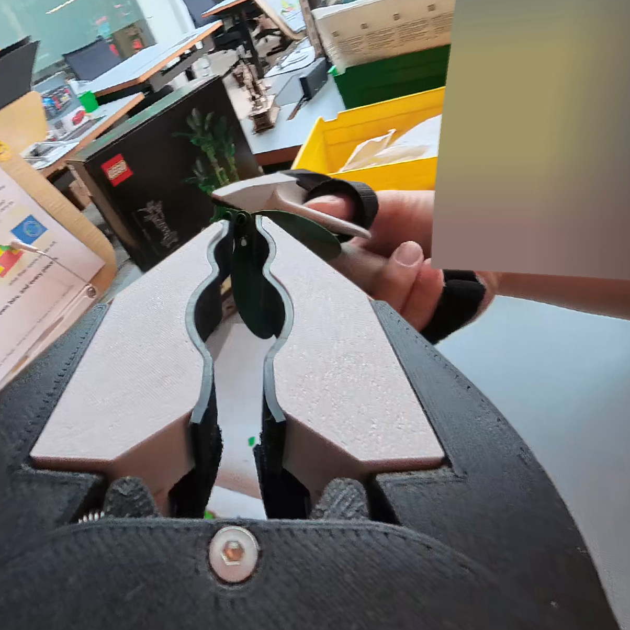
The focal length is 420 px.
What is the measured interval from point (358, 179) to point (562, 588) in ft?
1.687

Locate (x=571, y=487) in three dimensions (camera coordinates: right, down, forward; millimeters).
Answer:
(168, 112, 340)

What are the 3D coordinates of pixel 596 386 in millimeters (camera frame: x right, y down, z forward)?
(213, 50, 383)

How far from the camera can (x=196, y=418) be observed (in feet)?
0.233

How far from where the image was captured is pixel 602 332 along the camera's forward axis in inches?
16.27

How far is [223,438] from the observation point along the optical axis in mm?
422

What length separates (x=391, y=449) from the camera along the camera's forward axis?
7.1 centimetres

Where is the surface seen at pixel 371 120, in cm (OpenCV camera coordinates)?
(8.5, -31.8, 66.8)

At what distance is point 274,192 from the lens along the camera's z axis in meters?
0.188

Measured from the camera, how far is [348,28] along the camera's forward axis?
28.29 inches

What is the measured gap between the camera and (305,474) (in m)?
0.077

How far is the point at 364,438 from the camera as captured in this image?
0.237 ft

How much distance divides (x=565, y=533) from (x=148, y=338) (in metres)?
0.072

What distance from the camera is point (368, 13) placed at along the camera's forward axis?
0.684 metres

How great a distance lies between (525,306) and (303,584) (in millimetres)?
445
